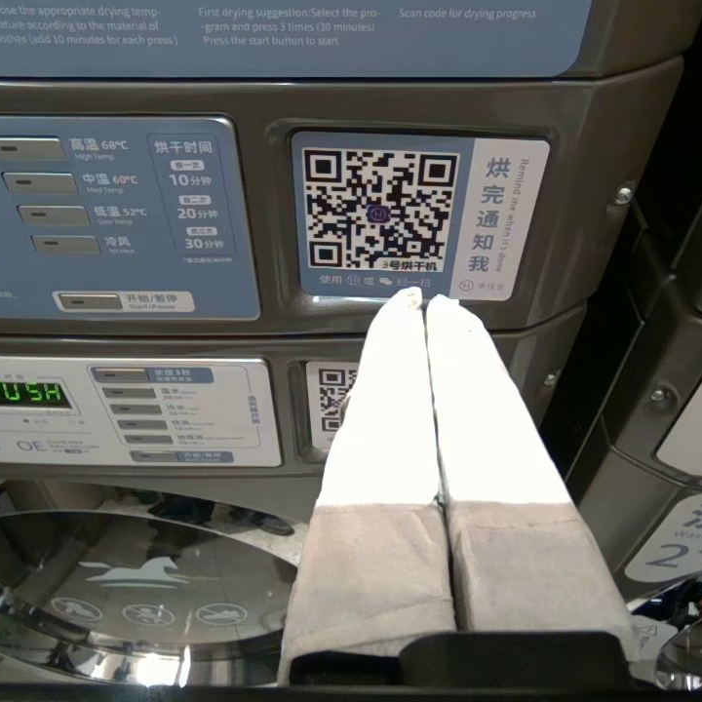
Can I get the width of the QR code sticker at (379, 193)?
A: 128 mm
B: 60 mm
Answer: B
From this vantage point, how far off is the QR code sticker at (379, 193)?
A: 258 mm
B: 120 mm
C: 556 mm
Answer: A
